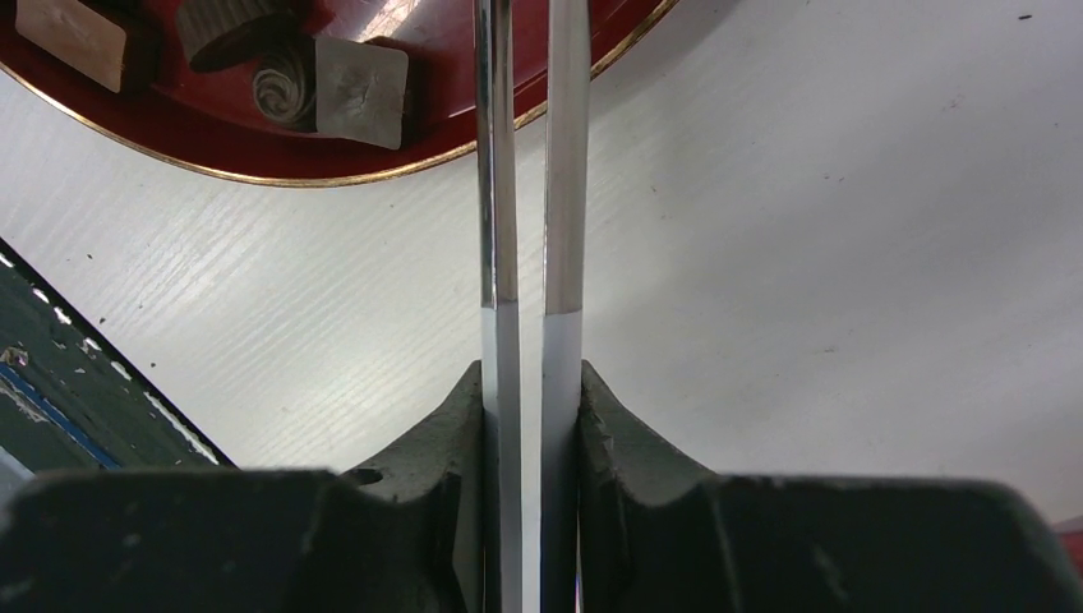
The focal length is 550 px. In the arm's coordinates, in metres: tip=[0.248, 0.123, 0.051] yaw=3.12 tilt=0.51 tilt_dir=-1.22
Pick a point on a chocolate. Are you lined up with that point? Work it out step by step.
Chocolate: pixel (231, 31)
Where the gripper would land: (561, 303)
Gap right in the picture: about -0.088 m
Gap up in the picture: about 0.085 m
Picture right, in the arm's axes = (cos(yaw), sin(yaw)) = (cos(3.12), sin(3.12)) = (-1.000, 0.022)
Picture up, in the arm's axes = (-sin(yaw), cos(yaw)) = (-0.022, -1.000)
Move = gap right * picture right + gap up * picture up = -0.088 * (-1.000, 0.022) + 0.085 * (-0.022, -1.000) = (0.086, -0.087) m
Goal = tip + move = (0.248, 0.123) + (0.086, -0.087) = (0.334, 0.036) m
Length of the move = sqrt(0.086^2 + (-0.087)^2) = 0.122 m
Lined up (within 0.02 m)? 0.122 >= 0.02, so no
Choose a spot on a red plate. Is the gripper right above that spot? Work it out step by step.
Red plate: pixel (189, 121)
Where the gripper would land: (561, 303)
Gap right in the picture: about -0.124 m
Gap up in the picture: about 0.059 m
Picture right, in the arm's axes = (cos(yaw), sin(yaw)) = (cos(3.12), sin(3.12)) = (-1.000, 0.022)
Picture up, in the arm's axes = (-sin(yaw), cos(yaw)) = (-0.022, -1.000)
Move = gap right * picture right + gap up * picture up = -0.124 * (-1.000, 0.022) + 0.059 * (-0.022, -1.000) = (0.123, -0.062) m
Goal = tip + move = (0.248, 0.123) + (0.123, -0.062) = (0.371, 0.061) m
Length of the move = sqrt(0.123^2 + (-0.062)^2) = 0.138 m
Lined up (within 0.02 m)? 0.138 >= 0.02, so no
